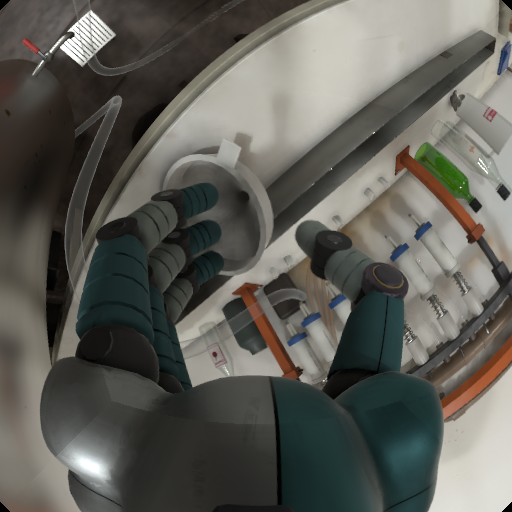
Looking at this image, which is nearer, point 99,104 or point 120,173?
point 120,173

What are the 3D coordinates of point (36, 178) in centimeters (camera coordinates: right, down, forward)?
(-39.9, -14.1, 22.2)

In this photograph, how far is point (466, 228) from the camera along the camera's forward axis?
1.096 ft

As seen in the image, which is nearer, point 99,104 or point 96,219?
point 96,219

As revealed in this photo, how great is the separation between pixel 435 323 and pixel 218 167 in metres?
0.648

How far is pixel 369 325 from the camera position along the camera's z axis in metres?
0.094

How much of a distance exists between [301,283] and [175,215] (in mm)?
570

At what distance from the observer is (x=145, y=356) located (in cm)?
5.5

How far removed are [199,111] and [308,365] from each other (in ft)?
1.710

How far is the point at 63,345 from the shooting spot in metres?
0.375

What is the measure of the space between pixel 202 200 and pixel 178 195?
0.075 ft

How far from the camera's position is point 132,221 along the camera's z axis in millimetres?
111

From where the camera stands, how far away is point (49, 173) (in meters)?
0.279

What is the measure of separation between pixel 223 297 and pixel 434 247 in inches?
22.22

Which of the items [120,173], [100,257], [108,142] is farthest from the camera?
[108,142]

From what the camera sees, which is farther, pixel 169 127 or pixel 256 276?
pixel 256 276

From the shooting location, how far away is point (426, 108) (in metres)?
0.245

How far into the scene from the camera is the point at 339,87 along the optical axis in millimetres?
217

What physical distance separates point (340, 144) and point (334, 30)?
6.78 inches

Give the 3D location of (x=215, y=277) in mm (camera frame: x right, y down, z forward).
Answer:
(-82, 43, 426)

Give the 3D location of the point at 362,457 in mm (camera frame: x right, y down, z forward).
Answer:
(22, 42, 26)

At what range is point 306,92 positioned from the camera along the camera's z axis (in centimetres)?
21.0

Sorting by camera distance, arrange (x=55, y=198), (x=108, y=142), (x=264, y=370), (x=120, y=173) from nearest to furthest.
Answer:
1. (x=120, y=173)
2. (x=55, y=198)
3. (x=264, y=370)
4. (x=108, y=142)
